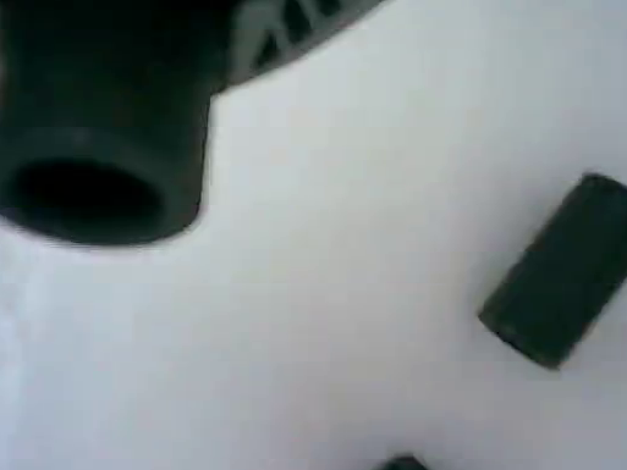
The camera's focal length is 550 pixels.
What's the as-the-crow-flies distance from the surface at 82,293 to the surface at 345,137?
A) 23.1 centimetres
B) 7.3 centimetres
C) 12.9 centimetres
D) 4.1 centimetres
C
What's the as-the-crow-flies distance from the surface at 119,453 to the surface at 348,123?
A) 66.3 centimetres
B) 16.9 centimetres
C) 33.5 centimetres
B
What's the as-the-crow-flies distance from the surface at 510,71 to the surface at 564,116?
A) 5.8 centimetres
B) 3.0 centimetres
B
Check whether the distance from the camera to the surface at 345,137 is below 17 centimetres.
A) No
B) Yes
A
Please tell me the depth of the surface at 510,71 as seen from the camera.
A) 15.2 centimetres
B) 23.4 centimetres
B
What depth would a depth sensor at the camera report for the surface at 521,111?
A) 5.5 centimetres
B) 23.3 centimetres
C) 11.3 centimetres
B
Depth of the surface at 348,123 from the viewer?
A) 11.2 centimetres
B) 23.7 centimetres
B
